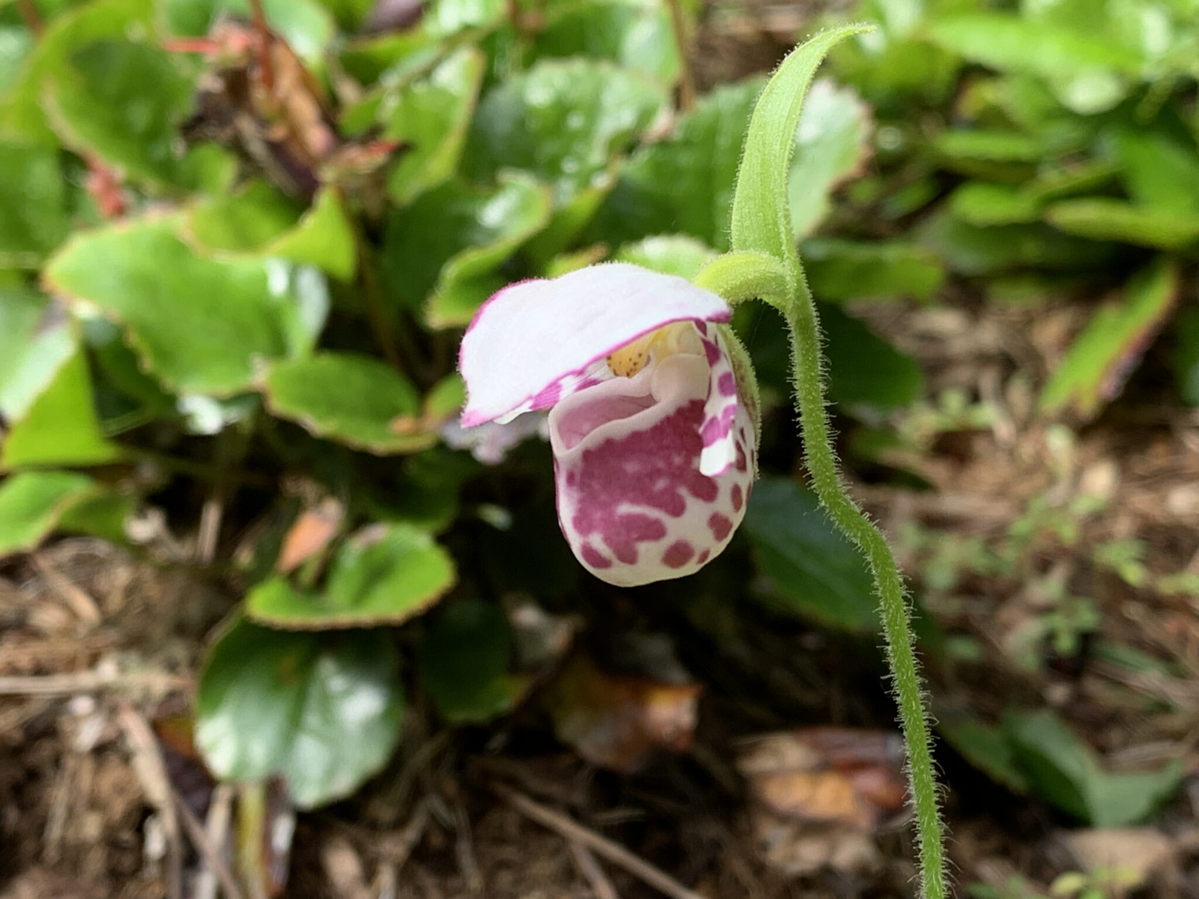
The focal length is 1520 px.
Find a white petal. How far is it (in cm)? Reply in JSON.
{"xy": [566, 335], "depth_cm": 13.3}
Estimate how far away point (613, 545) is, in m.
0.144
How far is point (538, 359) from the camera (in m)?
0.133
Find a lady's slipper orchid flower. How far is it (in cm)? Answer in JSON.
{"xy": [623, 411], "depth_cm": 15.0}
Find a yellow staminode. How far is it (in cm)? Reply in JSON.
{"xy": [655, 347], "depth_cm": 15.2}
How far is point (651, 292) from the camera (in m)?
0.135
